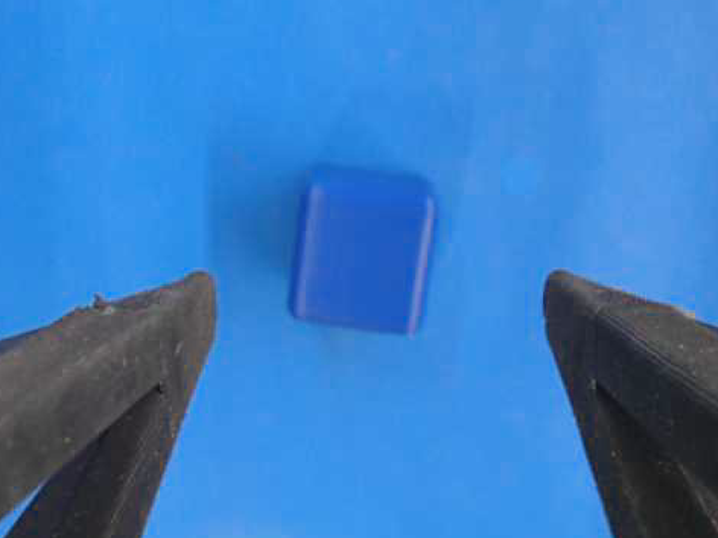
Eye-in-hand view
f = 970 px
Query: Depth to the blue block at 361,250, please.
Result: About 27.6 cm.
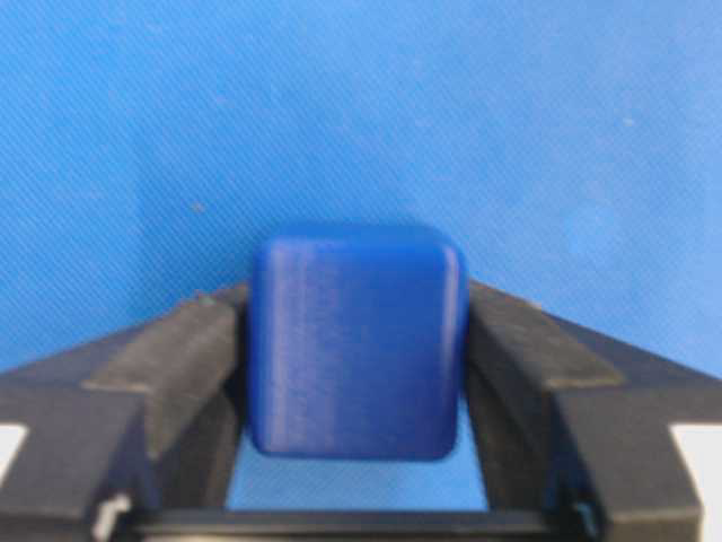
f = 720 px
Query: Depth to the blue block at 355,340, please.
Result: About 12.7 cm.
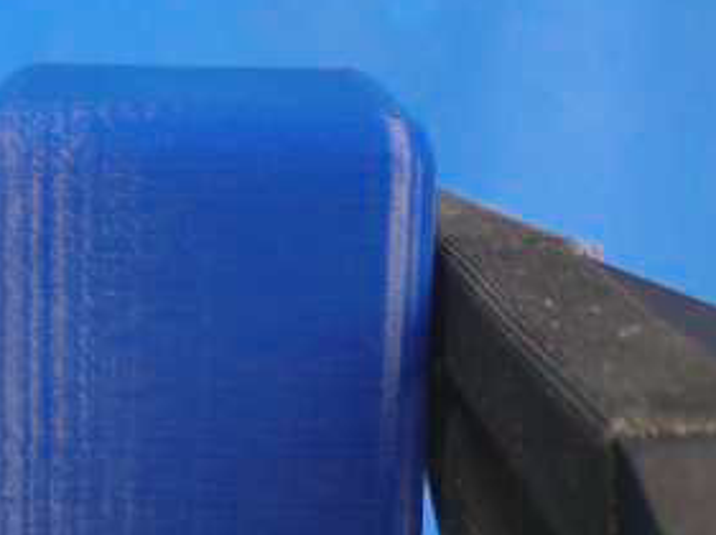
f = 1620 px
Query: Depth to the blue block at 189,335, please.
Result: About 12.6 cm.
